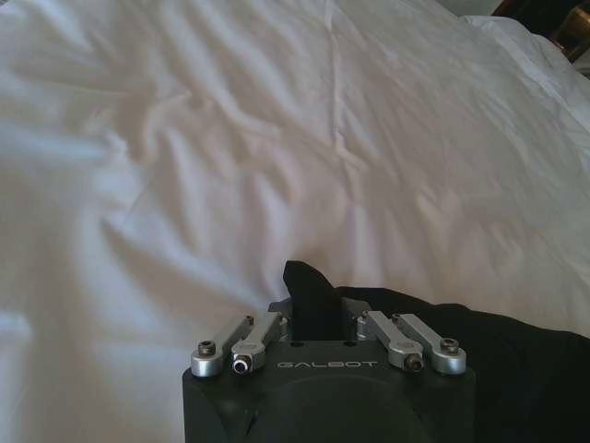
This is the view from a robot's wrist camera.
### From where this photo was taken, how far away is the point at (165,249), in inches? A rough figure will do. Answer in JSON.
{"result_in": 8}

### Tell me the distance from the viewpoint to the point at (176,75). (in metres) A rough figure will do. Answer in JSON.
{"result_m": 0.31}

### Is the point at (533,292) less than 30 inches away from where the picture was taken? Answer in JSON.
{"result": true}

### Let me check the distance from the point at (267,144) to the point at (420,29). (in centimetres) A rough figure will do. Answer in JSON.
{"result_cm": 72}

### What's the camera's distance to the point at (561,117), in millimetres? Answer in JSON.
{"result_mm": 959}

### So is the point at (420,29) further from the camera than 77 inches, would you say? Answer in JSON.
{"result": false}

